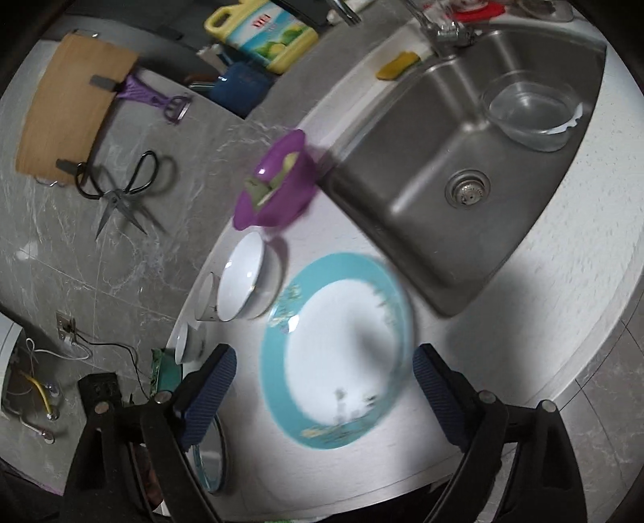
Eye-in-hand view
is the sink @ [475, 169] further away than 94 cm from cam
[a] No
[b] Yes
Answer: [a] No
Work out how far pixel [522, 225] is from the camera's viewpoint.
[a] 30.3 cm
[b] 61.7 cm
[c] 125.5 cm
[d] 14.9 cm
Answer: [a] 30.3 cm
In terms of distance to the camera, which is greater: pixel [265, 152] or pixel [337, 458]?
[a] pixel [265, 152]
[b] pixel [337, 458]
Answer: [a] pixel [265, 152]
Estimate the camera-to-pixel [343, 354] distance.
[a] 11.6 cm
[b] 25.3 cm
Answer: [b] 25.3 cm
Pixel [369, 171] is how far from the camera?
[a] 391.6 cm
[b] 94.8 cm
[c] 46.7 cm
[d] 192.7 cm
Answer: [c] 46.7 cm
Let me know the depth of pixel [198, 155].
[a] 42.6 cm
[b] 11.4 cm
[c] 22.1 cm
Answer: [a] 42.6 cm
